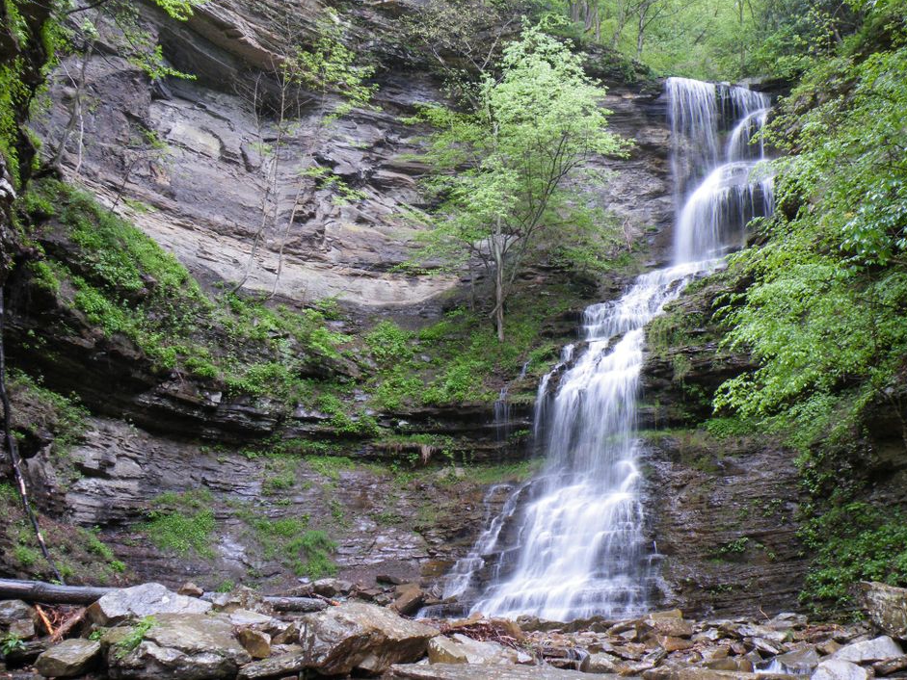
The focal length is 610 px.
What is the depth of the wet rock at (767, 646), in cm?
671.5
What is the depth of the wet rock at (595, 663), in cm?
621.1
